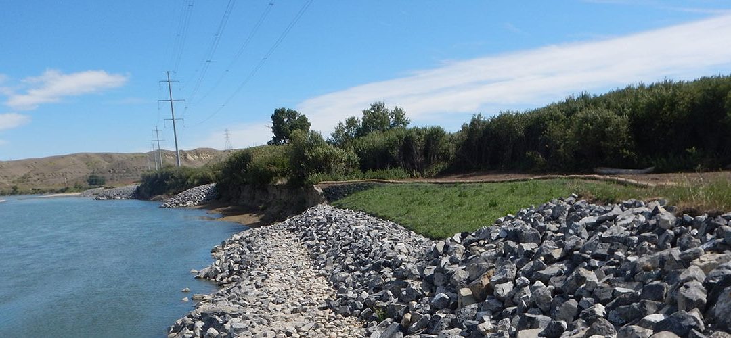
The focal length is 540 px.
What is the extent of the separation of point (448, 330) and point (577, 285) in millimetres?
1798

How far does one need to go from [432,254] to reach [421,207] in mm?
6812

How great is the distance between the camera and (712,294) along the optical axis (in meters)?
5.30

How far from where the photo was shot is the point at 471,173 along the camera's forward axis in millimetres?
28453

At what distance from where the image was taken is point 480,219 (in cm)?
1282

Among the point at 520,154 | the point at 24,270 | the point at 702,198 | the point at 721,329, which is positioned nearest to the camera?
the point at 721,329

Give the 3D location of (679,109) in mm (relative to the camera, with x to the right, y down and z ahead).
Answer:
(11042, -2108, 19016)

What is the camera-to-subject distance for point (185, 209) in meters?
48.5

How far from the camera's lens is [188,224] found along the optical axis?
1325 inches

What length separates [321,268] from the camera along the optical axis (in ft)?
48.3

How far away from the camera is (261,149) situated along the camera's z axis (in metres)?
45.8

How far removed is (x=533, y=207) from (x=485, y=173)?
16.8 metres

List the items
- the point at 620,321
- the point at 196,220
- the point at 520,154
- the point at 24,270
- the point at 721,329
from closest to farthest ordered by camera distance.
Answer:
the point at 721,329 < the point at 620,321 < the point at 24,270 < the point at 520,154 < the point at 196,220

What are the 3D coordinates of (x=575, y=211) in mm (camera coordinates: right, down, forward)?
(3580, 732, 9203)

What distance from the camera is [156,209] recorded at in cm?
5022

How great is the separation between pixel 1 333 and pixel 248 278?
18.8ft

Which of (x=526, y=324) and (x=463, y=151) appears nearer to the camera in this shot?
(x=526, y=324)

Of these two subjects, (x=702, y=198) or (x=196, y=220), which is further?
(x=196, y=220)

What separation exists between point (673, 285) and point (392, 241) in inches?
322

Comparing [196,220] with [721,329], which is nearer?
[721,329]

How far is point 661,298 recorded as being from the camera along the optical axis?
5.68 m

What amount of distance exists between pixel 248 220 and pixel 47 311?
812 inches

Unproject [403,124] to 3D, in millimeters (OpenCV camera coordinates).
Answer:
(3739, -4413, 53781)
